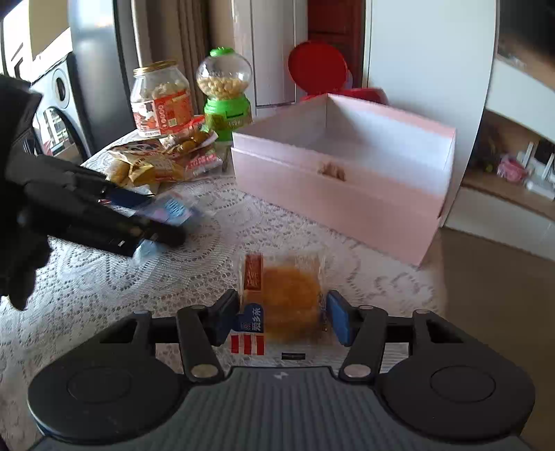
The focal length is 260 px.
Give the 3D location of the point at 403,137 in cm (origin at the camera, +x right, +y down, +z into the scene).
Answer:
(17.1, -13.5, 31.4)

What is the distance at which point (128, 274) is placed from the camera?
0.632 feet

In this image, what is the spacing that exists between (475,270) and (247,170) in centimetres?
102.5

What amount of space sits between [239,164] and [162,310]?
15.6 centimetres

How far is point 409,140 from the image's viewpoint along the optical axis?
310 millimetres

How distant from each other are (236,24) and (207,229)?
735mm

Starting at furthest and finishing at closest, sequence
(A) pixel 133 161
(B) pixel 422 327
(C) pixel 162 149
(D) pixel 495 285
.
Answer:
(D) pixel 495 285 → (C) pixel 162 149 → (A) pixel 133 161 → (B) pixel 422 327

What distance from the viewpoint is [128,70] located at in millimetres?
552

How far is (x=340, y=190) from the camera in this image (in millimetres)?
199

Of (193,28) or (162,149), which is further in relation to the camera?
(193,28)

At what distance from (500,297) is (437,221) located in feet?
3.19

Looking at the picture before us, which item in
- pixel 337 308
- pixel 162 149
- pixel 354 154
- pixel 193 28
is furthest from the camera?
pixel 193 28

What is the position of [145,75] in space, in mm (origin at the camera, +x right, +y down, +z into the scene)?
(-243, -285, 352)

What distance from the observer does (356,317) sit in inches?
3.59

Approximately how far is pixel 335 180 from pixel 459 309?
32.85 inches

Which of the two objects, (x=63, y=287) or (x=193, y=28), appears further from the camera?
(x=193, y=28)

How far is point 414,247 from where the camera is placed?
0.595 feet

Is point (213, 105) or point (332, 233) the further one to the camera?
point (213, 105)

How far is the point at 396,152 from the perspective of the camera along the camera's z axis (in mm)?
332

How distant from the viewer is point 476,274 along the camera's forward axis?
810 millimetres

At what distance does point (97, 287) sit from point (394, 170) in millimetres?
348

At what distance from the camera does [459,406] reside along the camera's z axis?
37 mm

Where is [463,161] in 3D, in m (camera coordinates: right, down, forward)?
(0.676, -0.271, 0.757)
